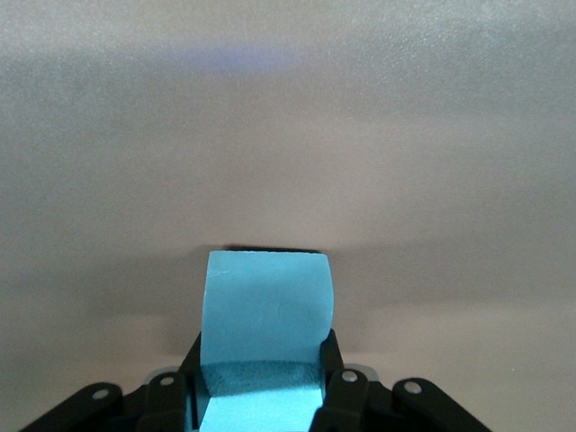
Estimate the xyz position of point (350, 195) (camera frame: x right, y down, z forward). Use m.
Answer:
(0.029, -0.011, 0.169)

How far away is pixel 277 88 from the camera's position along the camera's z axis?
0.148 m

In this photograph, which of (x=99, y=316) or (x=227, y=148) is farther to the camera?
(x=99, y=316)

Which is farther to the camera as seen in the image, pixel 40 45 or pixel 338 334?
pixel 338 334

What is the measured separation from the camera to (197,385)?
124 mm

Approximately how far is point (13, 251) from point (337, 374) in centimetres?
17.6

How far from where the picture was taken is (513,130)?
15.7 centimetres

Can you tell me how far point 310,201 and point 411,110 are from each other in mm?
61

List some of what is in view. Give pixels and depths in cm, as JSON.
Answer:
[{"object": "light blue block", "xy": [266, 307], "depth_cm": 13.9}]

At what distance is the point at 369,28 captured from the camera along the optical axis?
13.9 centimetres

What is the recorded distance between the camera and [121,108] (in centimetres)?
15.1

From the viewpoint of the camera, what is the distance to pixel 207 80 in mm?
146

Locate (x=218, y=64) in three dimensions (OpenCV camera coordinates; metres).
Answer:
(-0.030, -0.063, 0.144)

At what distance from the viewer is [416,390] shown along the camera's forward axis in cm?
10.5

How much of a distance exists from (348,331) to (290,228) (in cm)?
7.7

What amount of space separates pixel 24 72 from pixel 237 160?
94 millimetres

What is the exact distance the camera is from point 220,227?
176 mm

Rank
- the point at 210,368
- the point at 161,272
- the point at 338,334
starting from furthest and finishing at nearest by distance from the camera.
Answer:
the point at 338,334
the point at 161,272
the point at 210,368
